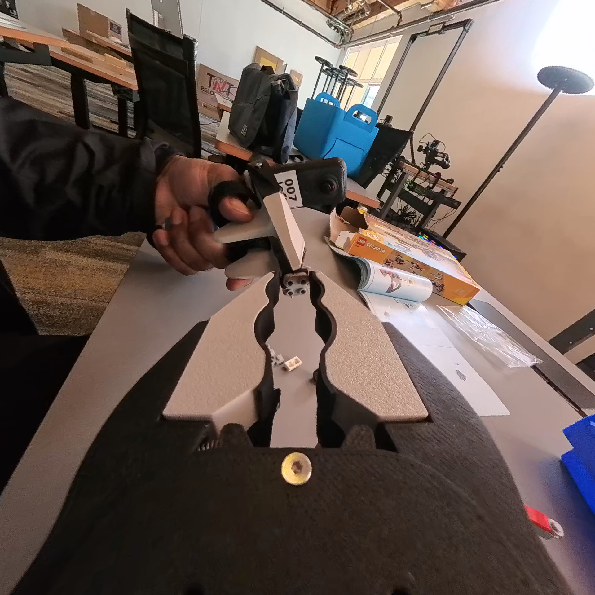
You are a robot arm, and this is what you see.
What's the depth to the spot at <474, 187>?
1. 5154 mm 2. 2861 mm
2. 2861 mm
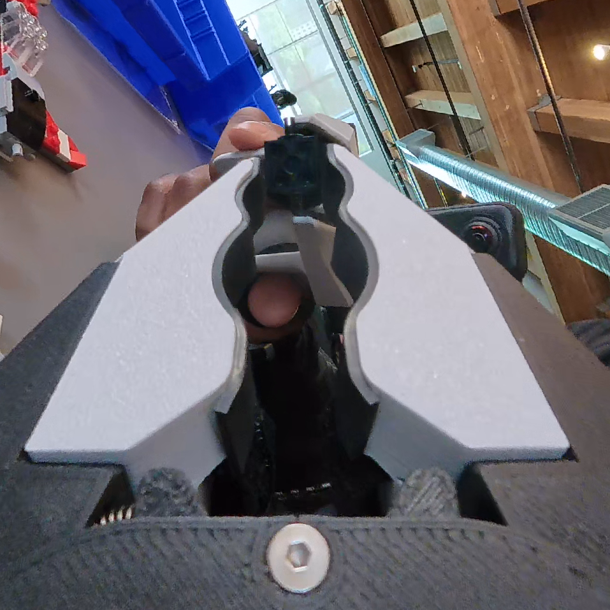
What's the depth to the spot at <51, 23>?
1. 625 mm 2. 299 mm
2. 299 mm
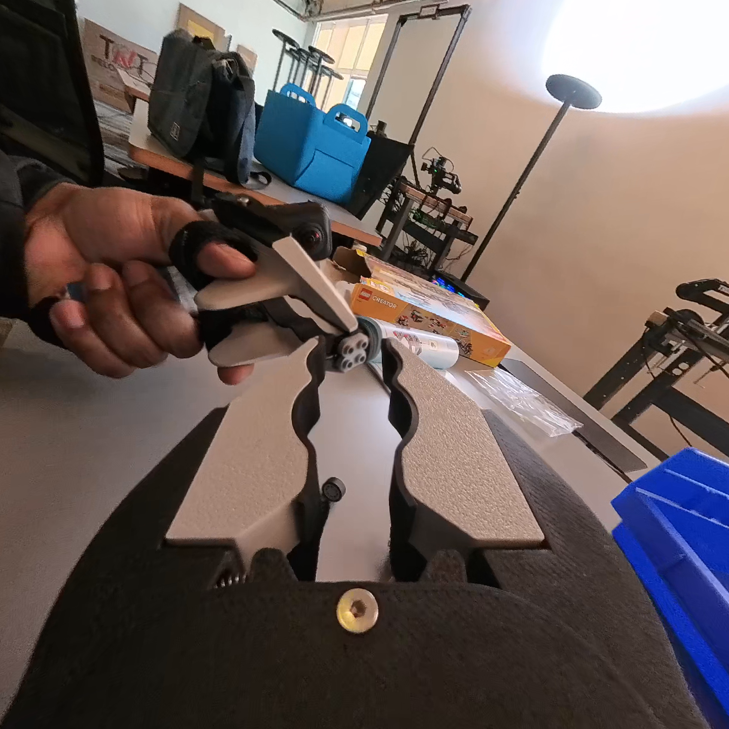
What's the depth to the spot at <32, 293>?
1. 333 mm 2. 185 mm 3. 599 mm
2. 185 mm
